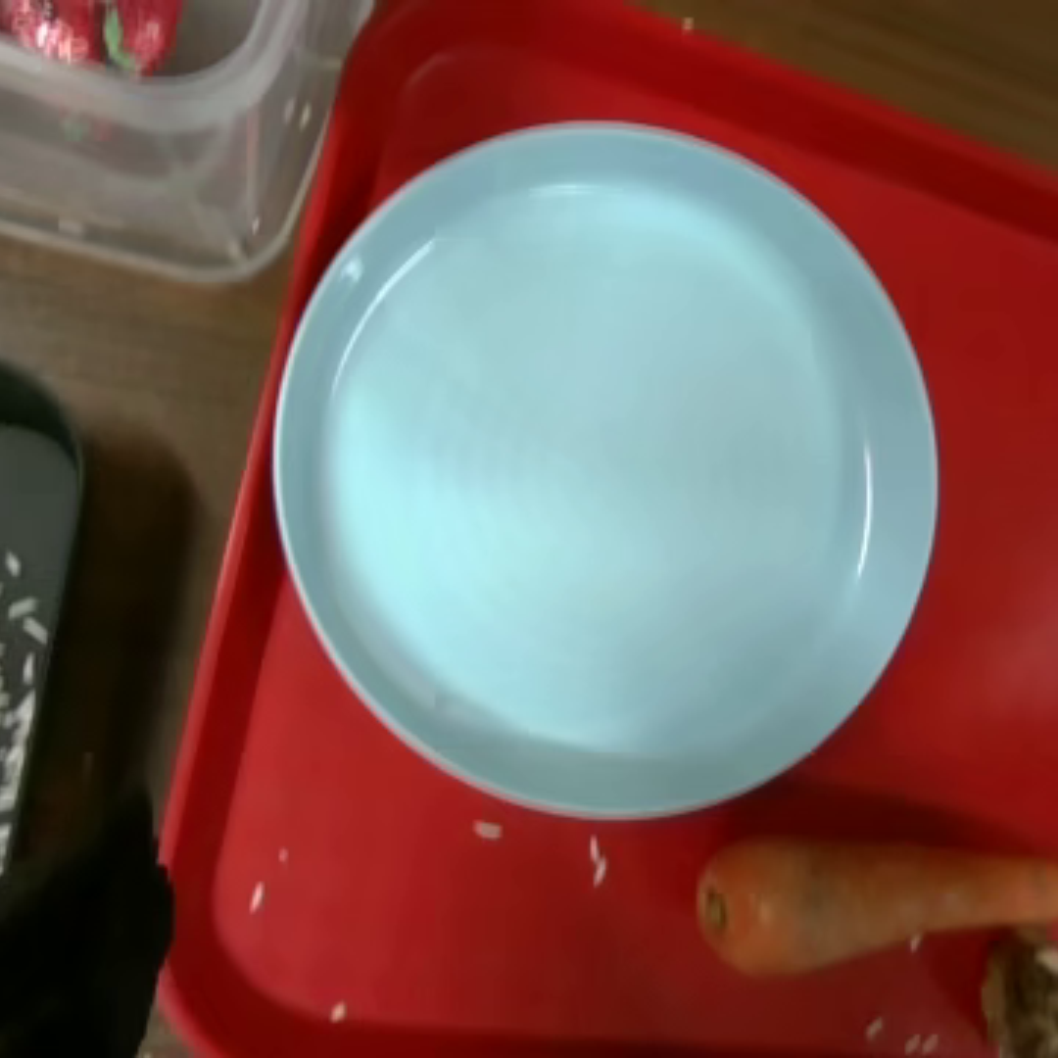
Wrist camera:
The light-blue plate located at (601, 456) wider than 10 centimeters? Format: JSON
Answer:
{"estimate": true}
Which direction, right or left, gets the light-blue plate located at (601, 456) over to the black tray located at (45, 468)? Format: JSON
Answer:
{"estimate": "left"}
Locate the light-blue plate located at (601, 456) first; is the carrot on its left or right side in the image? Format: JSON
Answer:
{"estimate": "right"}
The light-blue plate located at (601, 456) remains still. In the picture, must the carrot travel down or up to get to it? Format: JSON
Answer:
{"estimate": "up"}
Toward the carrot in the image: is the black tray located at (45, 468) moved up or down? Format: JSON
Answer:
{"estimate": "down"}
